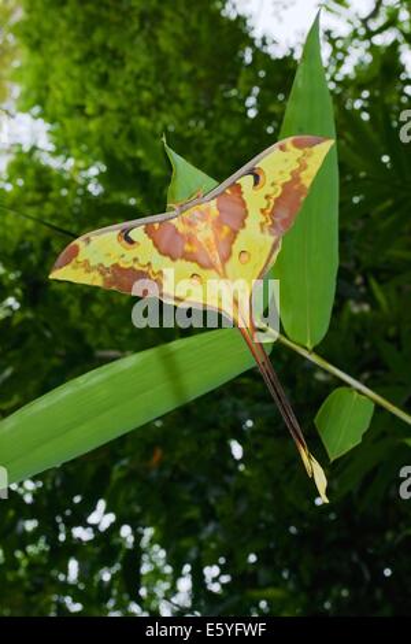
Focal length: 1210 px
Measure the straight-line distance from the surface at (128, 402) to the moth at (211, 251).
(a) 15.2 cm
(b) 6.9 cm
(a)
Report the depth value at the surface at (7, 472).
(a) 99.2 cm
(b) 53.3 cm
(b)
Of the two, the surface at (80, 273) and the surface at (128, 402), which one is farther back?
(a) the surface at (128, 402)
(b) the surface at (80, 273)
(a)
